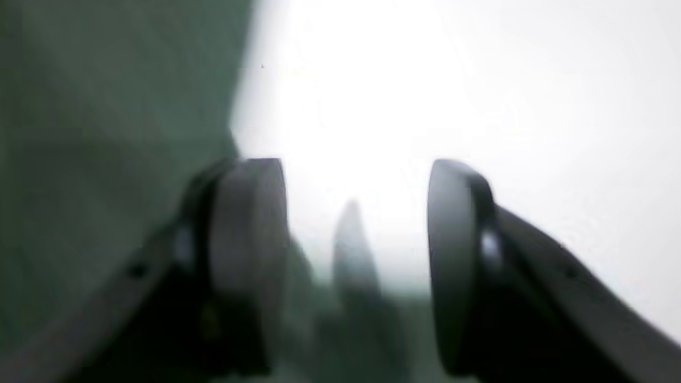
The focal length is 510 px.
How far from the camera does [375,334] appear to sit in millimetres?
186

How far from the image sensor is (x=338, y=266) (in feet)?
0.608

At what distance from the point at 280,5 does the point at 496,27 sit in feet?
0.254

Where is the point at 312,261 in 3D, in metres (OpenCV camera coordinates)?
(-0.010, 0.025, 0.183)

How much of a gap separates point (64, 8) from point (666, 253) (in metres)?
0.241

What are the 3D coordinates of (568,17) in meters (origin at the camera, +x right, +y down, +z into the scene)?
(0.087, -0.066, 0.192)

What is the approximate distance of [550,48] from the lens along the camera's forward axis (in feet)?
0.628

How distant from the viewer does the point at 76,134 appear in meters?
0.168

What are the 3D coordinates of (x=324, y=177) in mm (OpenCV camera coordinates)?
(-5, -5, 180)

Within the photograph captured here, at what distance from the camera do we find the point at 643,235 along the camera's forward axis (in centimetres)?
20.5

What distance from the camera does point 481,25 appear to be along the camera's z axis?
7.33 inches

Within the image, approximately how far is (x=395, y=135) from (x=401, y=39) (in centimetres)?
3.3

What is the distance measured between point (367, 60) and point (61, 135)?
101 millimetres

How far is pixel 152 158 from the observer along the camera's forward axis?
17.2 cm

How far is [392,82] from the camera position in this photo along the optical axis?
182 mm

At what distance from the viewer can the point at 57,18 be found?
165mm

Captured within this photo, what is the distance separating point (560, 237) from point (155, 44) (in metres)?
0.162

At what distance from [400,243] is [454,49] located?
0.073m
